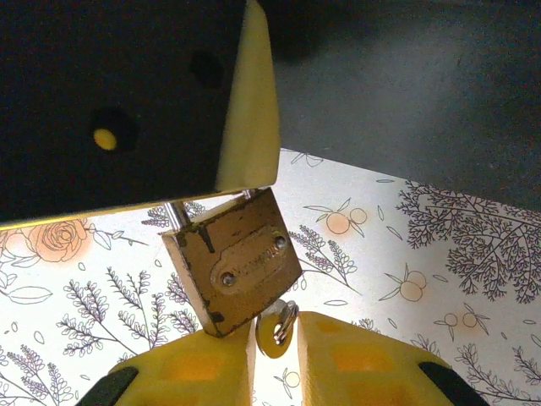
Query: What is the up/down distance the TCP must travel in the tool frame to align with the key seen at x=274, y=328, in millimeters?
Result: up: 3
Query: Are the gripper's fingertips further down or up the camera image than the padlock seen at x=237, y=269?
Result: down
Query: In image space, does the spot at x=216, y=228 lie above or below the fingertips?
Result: above
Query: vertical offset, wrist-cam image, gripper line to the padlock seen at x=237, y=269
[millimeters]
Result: up: 26
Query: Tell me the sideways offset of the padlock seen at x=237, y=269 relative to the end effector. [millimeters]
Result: left: 9
